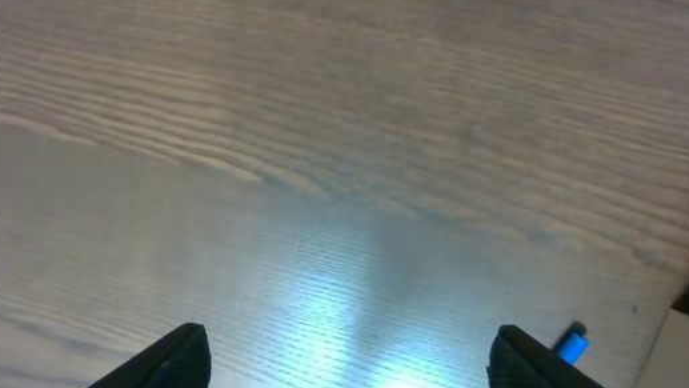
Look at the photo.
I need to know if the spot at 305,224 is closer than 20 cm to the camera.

No.

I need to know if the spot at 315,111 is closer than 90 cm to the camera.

Yes.

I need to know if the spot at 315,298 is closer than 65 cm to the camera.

Yes.

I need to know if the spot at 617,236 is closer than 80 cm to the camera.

Yes.

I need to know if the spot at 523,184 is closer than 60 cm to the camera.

Yes.

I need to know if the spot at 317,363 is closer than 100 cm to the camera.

Yes.

